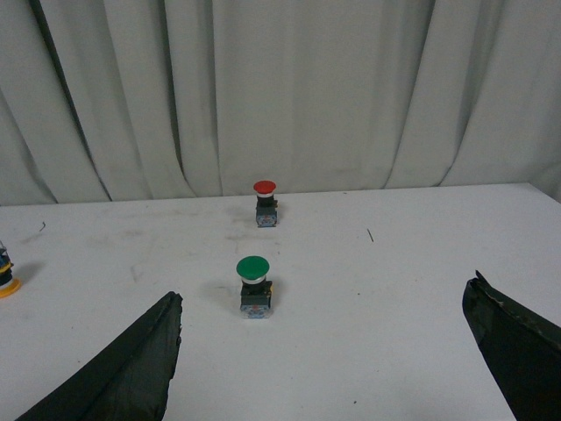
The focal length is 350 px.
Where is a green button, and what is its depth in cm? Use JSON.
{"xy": [252, 267], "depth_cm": 40.3}
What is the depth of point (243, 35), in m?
0.532
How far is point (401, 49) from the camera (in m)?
0.562
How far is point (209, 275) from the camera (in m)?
0.504
